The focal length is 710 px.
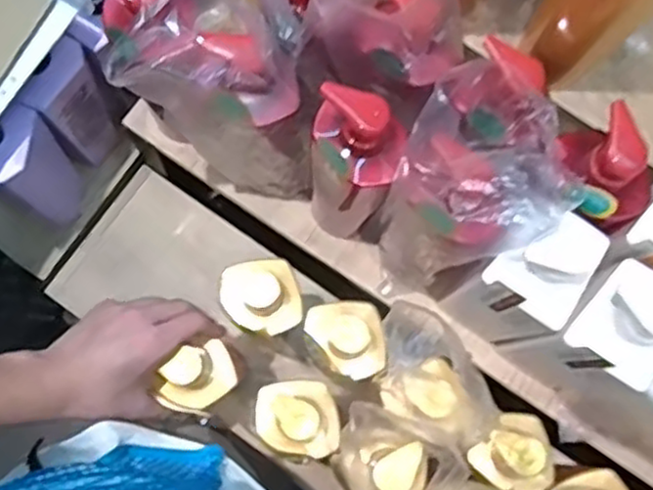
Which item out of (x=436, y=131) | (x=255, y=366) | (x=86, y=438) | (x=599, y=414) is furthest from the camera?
(x=255, y=366)

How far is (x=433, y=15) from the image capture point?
0.527 metres

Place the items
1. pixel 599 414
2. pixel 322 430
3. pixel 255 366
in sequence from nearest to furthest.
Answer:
1. pixel 322 430
2. pixel 599 414
3. pixel 255 366

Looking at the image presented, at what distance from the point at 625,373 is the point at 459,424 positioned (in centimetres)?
13.9

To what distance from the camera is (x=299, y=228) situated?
0.749 meters

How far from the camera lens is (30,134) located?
68.0 centimetres

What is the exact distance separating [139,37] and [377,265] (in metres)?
0.336

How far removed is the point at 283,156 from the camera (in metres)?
0.633

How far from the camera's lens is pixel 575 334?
546 millimetres

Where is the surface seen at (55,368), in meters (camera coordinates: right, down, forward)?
(-0.211, 0.096, 0.539)

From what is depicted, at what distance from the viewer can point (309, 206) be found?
29.31 inches

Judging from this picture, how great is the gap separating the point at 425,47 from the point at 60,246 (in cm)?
53.1

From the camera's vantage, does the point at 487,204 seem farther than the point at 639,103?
No

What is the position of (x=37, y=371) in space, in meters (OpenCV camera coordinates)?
(-0.222, 0.097, 0.531)

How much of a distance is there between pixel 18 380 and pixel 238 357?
0.331m

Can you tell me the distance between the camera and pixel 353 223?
733mm

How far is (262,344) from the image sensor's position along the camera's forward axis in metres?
0.835

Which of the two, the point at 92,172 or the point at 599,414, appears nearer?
the point at 599,414

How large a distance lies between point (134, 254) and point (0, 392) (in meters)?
0.365

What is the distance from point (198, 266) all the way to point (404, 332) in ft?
1.064

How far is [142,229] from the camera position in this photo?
869 mm

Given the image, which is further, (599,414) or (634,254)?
(599,414)

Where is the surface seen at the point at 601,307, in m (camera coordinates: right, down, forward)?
(0.205, 0.047, 0.550)
